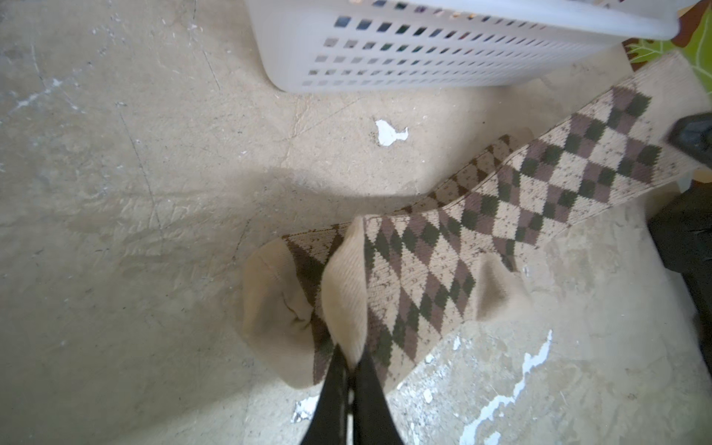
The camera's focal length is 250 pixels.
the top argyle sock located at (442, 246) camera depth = 18 cm.
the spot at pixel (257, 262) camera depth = 14 cm.
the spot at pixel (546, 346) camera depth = 22 cm.
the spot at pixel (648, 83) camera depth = 16 cm.
